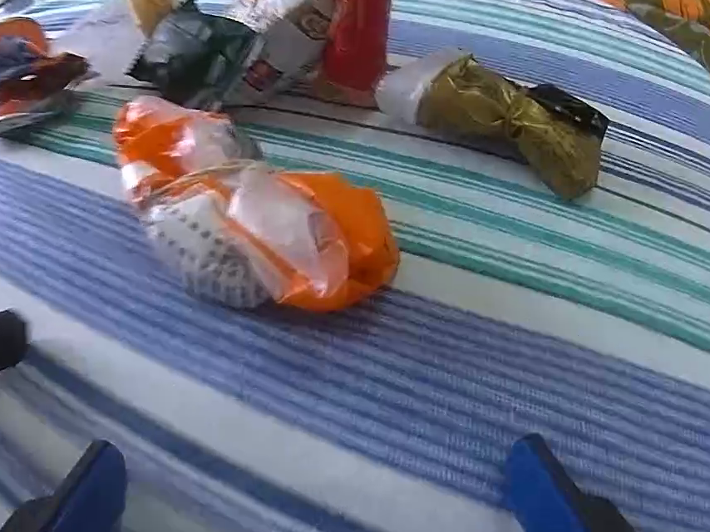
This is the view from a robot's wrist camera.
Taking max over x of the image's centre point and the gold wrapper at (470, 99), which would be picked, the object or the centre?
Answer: The object
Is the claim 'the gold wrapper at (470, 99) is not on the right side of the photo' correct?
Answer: No
